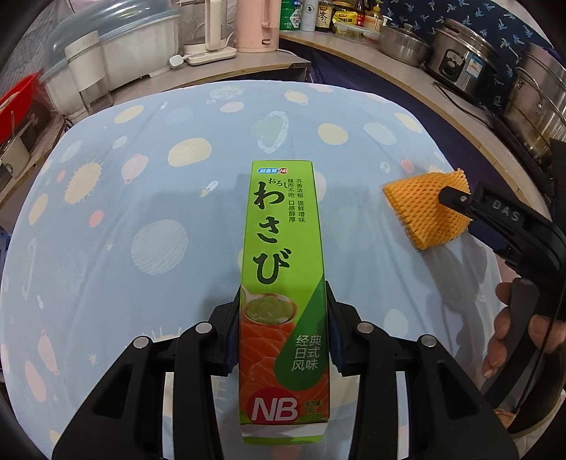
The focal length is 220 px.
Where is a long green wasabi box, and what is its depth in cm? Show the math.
Location: (283, 268)
Endpoints: (240, 302), (326, 302)
Apparent span = 326 - 240 = 86 px
Physical span ≈ 3.8 cm
Depth = focal length × physical span / apparent span = 220 × 3.8 / 86 = 9.7 cm
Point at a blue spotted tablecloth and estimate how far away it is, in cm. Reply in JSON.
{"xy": [159, 197], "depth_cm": 16.6}
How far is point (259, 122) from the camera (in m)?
0.22
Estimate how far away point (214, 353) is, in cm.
6.6
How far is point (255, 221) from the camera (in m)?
0.11
